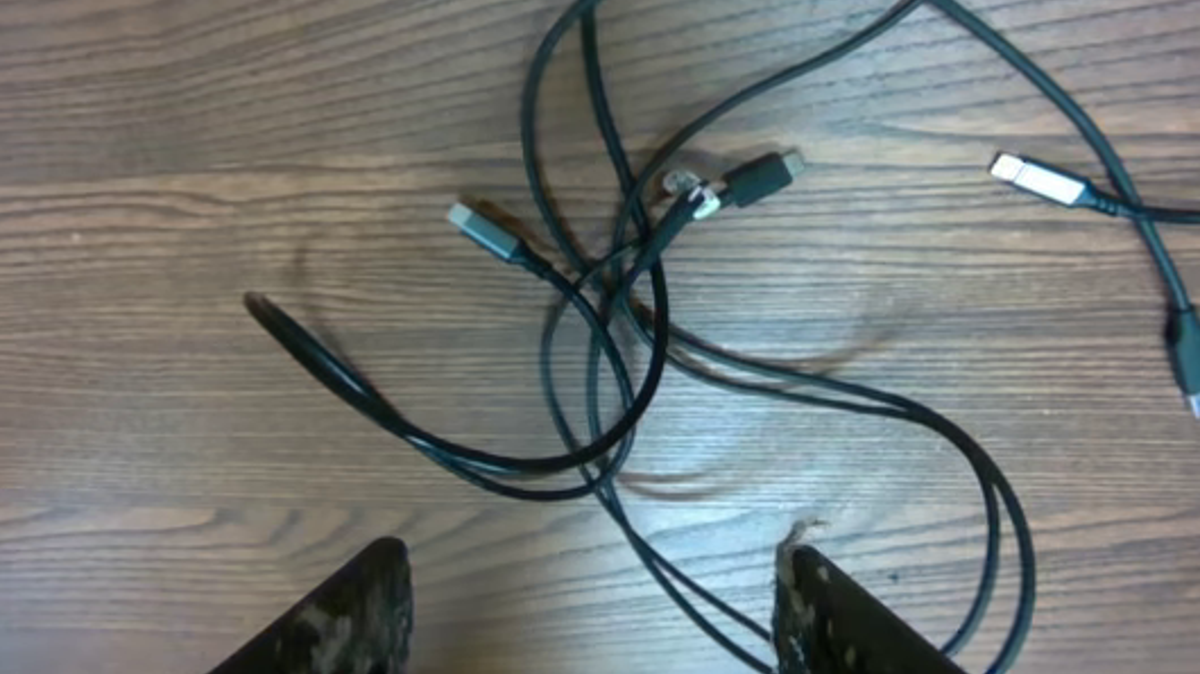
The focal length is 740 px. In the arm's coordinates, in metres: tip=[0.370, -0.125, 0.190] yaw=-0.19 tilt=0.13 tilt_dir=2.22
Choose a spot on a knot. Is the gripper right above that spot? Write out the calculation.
Knot: at (632, 249)
Going straight down, the gripper lands at: (649, 227)
Error right in the image: about -0.006 m
Error up in the image: about -0.011 m
Image right, in the arm's axes = (cos(yaw), sin(yaw)) = (cos(-0.19), sin(-0.19)) = (0.982, -0.189)
Image up, in the arm's axes = (-sin(yaw), cos(yaw)) = (0.189, 0.982)
Move = error right * image right + error up * image up = -0.006 * (0.982, -0.189) + (-0.011) * (0.189, 0.982) = (-0.008, -0.010) m
New position = tip + move = (0.370, -0.125) + (-0.008, -0.010) = (0.362, -0.135) m
Distance to move = sqrt((-0.008)^2 + (-0.010)^2) = 0.013 m
Lined up (within 0.02 m)? 0.013 < 0.02, so yes
